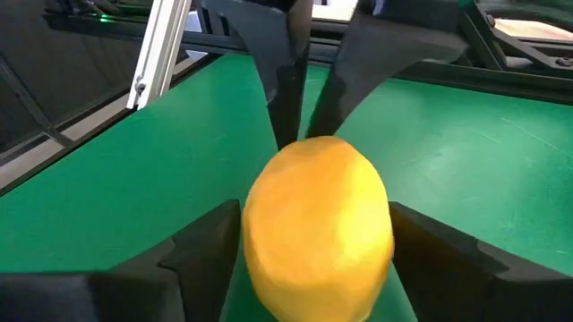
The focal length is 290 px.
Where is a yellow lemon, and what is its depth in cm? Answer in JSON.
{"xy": [319, 238], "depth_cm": 7.8}
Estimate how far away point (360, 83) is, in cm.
9.7
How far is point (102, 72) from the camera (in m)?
1.881
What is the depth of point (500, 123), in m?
0.183
